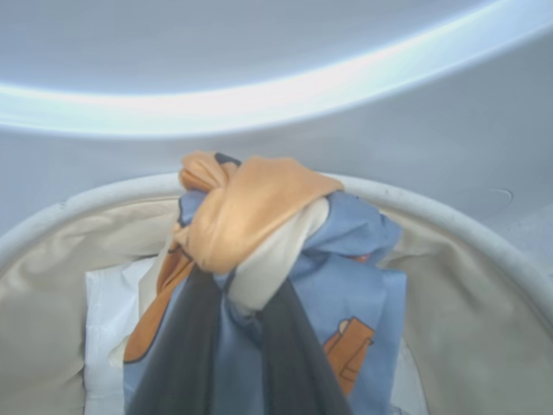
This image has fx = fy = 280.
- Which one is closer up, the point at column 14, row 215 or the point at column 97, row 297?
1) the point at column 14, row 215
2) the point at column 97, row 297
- 1) the point at column 14, row 215
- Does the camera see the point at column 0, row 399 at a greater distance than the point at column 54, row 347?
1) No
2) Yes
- 1) No
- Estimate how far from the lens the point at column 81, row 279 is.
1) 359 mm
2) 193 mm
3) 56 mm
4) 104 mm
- 2) 193 mm
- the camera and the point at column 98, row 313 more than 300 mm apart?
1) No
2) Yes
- 1) No
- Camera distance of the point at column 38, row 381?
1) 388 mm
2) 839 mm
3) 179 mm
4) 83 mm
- 3) 179 mm
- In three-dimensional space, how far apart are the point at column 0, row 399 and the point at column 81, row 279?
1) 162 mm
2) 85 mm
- 2) 85 mm
